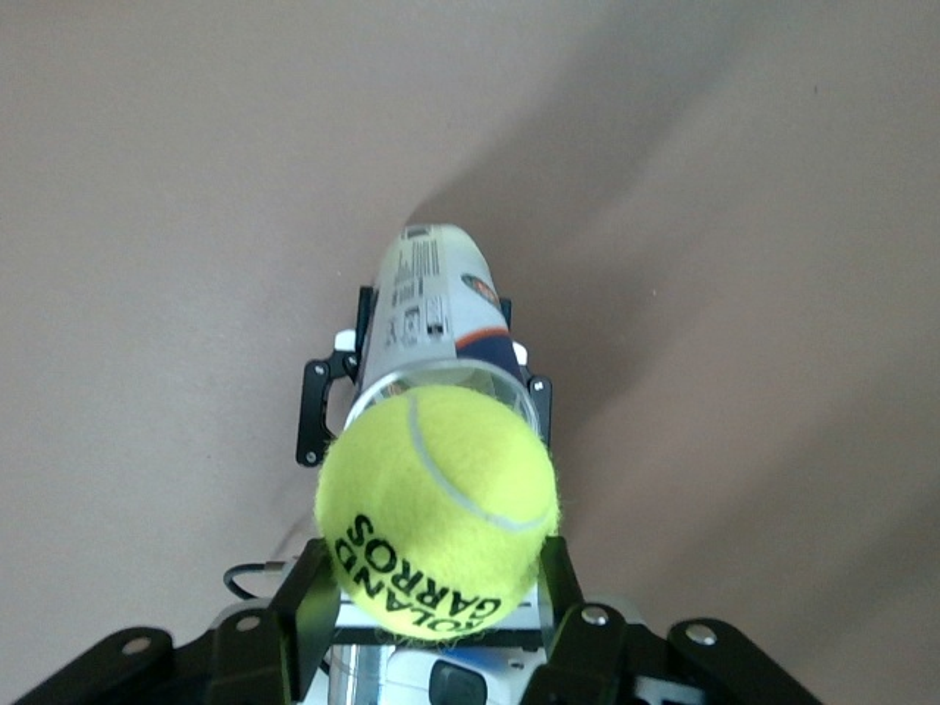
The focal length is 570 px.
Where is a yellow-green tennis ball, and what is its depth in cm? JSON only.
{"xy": [435, 510], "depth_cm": 12.8}
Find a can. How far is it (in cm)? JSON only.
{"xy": [438, 331], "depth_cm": 20.9}
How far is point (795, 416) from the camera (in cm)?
46.5
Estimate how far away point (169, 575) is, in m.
0.499
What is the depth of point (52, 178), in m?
0.359
